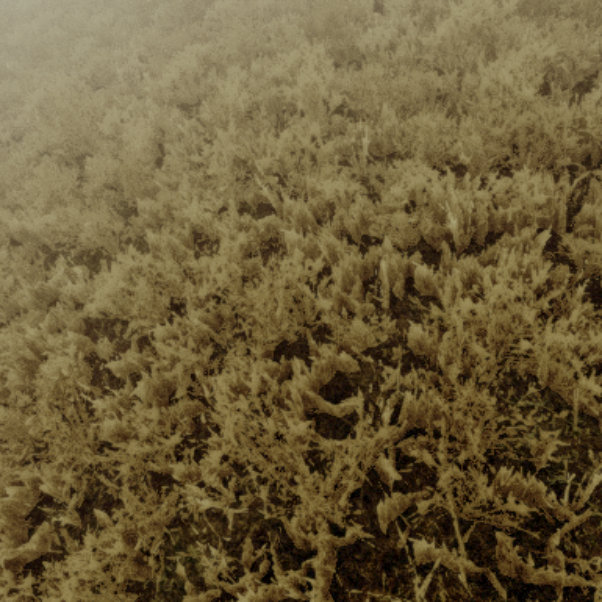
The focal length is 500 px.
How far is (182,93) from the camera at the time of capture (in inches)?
236

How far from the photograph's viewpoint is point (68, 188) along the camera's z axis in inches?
199

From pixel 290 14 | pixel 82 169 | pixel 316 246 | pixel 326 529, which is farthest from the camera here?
pixel 290 14

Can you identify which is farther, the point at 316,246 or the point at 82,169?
the point at 82,169

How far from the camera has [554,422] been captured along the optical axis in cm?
313

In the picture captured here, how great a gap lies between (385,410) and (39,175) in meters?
4.12

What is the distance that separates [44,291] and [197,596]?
2.88 metres

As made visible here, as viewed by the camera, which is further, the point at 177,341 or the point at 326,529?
the point at 177,341

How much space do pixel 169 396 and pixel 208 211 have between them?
166cm

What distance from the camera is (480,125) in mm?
4187

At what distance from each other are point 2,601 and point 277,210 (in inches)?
129

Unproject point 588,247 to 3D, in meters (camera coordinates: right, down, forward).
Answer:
(1.83, -0.37, 3.33)

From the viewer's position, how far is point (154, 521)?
10.2 feet

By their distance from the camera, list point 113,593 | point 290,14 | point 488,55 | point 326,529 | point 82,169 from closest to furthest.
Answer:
point 326,529 → point 113,593 → point 488,55 → point 82,169 → point 290,14

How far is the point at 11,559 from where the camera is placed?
3.17 metres

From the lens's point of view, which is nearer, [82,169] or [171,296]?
[171,296]

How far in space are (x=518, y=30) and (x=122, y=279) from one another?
4409 millimetres

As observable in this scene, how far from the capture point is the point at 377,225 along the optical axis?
375 centimetres

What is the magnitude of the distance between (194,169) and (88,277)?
148cm

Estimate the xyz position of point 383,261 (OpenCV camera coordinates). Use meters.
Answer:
(0.57, -0.30, 3.57)

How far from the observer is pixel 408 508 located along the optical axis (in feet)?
9.97

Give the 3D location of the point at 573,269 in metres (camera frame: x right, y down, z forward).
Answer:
(1.89, -0.25, 3.66)

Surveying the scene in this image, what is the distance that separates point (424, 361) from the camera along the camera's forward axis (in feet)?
11.5
